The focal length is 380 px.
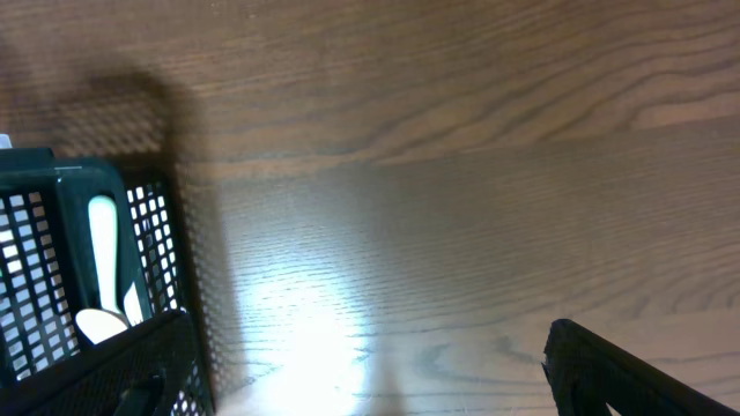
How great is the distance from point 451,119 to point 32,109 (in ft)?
1.174

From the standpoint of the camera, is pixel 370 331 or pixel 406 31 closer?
pixel 406 31

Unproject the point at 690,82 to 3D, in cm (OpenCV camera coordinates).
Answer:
(27.1, -10.4, 31.1)

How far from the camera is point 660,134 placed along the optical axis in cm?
32.0

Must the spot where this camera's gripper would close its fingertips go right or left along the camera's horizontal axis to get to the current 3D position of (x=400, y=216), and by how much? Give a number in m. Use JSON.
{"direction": "right", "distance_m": 0.031}

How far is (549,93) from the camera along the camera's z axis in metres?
0.313

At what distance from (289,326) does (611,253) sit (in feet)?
1.010

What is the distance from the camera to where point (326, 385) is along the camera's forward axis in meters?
0.373

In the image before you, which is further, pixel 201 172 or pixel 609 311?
pixel 609 311

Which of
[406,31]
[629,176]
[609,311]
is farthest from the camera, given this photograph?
[609,311]

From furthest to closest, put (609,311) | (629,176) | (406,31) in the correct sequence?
(609,311)
(629,176)
(406,31)

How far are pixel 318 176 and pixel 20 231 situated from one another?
23.9cm

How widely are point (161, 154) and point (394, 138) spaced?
0.204 metres

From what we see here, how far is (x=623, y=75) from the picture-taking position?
31.0 centimetres

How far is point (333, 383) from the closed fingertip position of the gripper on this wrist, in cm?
31.3

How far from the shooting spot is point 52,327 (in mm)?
316

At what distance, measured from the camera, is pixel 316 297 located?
0.353m

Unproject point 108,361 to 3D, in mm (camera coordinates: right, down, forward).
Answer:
(-48, 29, 69)

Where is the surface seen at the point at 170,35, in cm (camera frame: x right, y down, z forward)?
(-16.1, -14.1, 30.5)

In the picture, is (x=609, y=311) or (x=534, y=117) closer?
(x=534, y=117)

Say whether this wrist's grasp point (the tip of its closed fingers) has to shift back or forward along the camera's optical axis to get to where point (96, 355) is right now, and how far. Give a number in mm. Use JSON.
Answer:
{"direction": "back", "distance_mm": 26}

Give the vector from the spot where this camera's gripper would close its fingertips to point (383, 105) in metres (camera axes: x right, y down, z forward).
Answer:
(0.014, -0.120, 0.222)

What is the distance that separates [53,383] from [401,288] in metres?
0.306

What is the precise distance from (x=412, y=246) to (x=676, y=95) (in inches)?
10.13

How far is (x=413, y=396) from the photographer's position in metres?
0.375

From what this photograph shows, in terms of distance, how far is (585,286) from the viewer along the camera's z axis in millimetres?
349

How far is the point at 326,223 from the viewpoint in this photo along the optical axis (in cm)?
33.8
